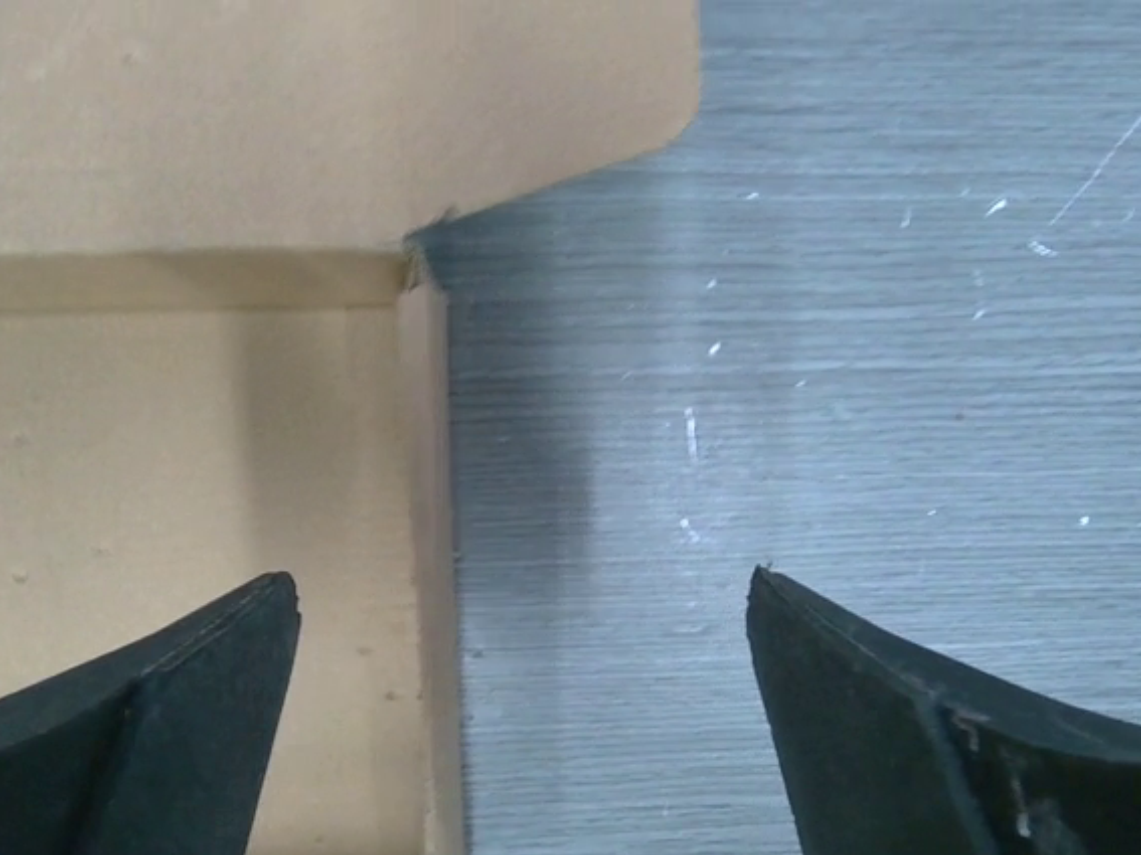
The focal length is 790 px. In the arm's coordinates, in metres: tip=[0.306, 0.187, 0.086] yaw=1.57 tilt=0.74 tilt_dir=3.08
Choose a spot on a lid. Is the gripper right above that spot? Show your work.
Lid: pixel (79, 125)
Going straight down, the gripper lands at: (506, 518)
Gap right in the image: about -0.083 m
Gap up in the image: about 0.088 m
Image right, in the arm's axes = (cos(yaw), sin(yaw)) = (cos(1.57), sin(1.57)) = (0.001, 1.000)
Image up, in the arm's axes = (-sin(yaw), cos(yaw)) = (-1.000, 0.001)
Move = gap right * image right + gap up * image up = -0.083 * (0.001, 1.000) + 0.088 * (-1.000, 0.001) = (-0.088, -0.083) m
Target = tip + move = (0.306, 0.187) + (-0.088, -0.083) = (0.218, 0.104) m
Length of the move = sqrt((-0.088)^2 + (-0.083)^2) = 0.121 m
Lined up (within 0.02 m)? 0.121 >= 0.02, so no
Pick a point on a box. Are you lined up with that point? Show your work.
Box: pixel (172, 343)
Going straight down, the gripper lands at: (506, 518)
Gap right in the image: about -0.089 m
Gap up in the image: about 0.049 m
Image right, in the arm's axes = (cos(yaw), sin(yaw)) = (cos(1.57), sin(1.57)) = (0.001, 1.000)
Image up, in the arm's axes = (-sin(yaw), cos(yaw)) = (-1.000, 0.001)
Move = gap right * image right + gap up * image up = -0.089 * (0.001, 1.000) + 0.049 * (-1.000, 0.001) = (-0.049, -0.089) m
Target = tip + move = (0.306, 0.187) + (-0.049, -0.089) = (0.257, 0.098) m
Length of the move = sqrt((-0.049)^2 + (-0.089)^2) = 0.102 m
Lined up (within 0.02 m)? 0.102 >= 0.02, so no
